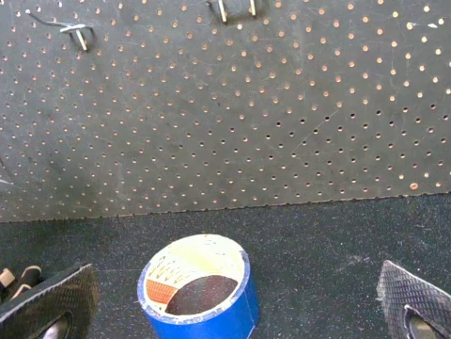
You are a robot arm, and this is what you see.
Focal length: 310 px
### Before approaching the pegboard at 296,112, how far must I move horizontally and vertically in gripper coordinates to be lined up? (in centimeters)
5.7 centimeters to the right; 2.4 centimeters down.

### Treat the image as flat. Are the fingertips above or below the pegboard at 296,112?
Below.

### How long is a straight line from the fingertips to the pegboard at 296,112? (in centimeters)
Around 25.0 centimeters.

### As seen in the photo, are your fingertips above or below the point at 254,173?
Below.

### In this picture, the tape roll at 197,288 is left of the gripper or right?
Left.

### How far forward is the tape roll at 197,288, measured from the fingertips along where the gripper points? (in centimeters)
Around 12.9 centimeters.

